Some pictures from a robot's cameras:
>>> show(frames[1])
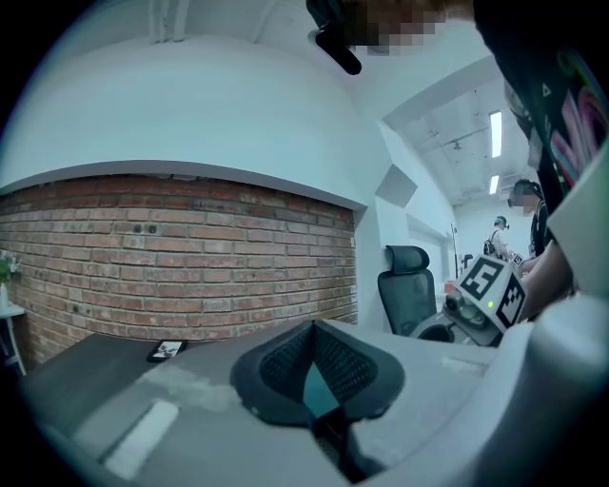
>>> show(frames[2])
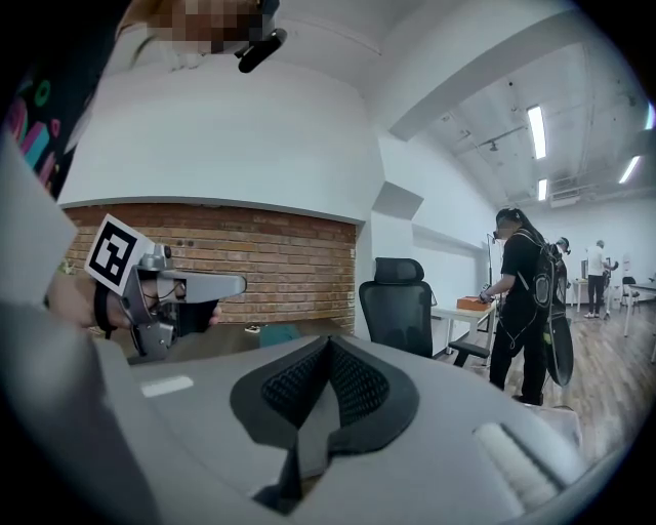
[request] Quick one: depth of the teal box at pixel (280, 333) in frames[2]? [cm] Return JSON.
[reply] {"result_cm": 54}
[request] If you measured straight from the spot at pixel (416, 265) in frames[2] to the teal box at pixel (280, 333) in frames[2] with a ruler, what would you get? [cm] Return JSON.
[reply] {"result_cm": 87}
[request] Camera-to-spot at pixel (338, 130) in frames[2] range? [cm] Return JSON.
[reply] {"result_cm": 99}
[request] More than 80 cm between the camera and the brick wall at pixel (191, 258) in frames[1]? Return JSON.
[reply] {"result": false}
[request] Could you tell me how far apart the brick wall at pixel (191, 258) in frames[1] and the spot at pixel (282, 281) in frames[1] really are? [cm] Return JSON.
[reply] {"result_cm": 39}
